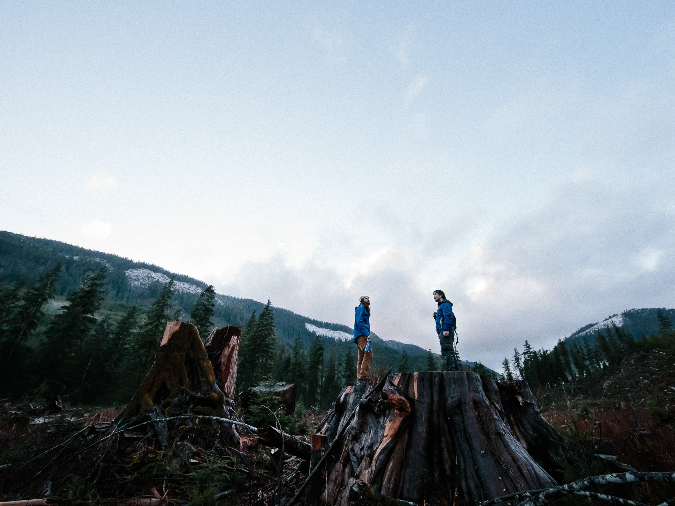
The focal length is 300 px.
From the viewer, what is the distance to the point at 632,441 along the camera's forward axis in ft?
11.9

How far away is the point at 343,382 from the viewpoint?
67.5 metres

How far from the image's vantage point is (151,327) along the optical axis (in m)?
37.3

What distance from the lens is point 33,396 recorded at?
77.4ft

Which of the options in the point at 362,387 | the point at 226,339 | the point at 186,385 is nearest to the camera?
the point at 362,387

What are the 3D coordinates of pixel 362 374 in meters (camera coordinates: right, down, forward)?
(0.66, 3.14, 7.65)

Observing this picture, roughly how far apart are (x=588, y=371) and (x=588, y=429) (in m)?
98.8

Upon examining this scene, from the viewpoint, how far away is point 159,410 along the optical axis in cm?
600

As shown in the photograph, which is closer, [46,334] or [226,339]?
[226,339]

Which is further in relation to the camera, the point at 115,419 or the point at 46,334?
the point at 46,334

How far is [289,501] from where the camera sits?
3.95 meters

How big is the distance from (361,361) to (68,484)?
19.1ft

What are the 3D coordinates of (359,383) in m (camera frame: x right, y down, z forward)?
(0.45, 2.51, 5.70)

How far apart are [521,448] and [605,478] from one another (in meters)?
1.95

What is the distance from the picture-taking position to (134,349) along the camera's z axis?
37.4 meters

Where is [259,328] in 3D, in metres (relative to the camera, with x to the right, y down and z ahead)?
(-11.00, 11.02, 43.64)

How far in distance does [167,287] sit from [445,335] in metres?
42.6

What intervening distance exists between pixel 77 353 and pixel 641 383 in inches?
2844

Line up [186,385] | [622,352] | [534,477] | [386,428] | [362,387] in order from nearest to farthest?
1. [534,477]
2. [386,428]
3. [362,387]
4. [186,385]
5. [622,352]

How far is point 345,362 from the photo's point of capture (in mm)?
61111

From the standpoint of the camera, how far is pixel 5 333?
115 ft

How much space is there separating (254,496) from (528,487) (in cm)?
360

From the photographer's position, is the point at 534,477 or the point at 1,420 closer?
the point at 534,477
